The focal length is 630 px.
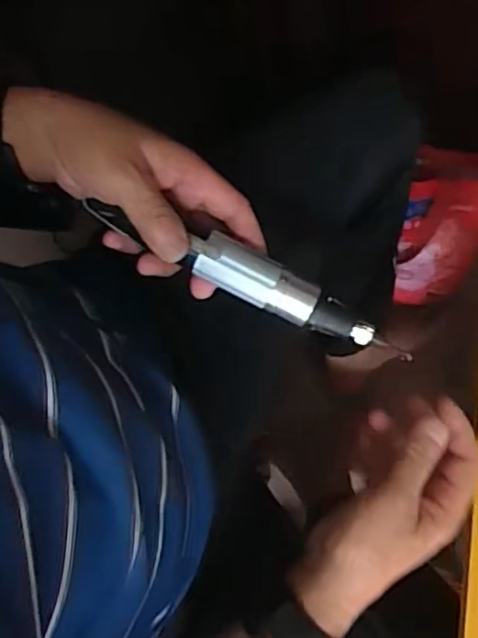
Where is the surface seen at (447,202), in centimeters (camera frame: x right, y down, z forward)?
(27.6, -15.5, 80.8)

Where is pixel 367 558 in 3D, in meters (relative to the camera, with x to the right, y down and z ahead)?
(0.076, 0.141, 0.369)

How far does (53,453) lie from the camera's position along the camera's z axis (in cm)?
33.6

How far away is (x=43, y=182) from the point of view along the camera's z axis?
43.8 cm

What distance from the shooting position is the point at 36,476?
1.049 feet

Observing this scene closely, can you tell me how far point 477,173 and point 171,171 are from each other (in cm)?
51.5

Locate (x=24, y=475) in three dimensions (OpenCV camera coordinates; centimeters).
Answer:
(-10.2, 7.4, 31.2)

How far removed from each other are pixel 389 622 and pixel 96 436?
325 mm

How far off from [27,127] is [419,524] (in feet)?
1.134

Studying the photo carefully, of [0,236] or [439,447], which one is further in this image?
[0,236]

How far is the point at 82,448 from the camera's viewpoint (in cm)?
35.5

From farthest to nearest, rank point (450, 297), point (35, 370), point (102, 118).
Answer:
point (450, 297), point (102, 118), point (35, 370)

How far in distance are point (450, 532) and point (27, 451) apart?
261mm

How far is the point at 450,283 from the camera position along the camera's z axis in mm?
901

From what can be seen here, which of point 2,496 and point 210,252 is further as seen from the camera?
point 210,252

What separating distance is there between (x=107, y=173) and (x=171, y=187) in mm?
41

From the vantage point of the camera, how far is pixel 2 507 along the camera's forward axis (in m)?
0.296

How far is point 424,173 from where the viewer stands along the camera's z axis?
2.616 ft

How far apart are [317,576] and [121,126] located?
0.300 metres

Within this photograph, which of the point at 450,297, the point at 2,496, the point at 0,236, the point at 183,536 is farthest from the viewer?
the point at 450,297

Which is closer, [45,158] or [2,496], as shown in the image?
[2,496]

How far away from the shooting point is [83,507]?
0.348 metres

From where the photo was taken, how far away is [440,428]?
0.400 metres
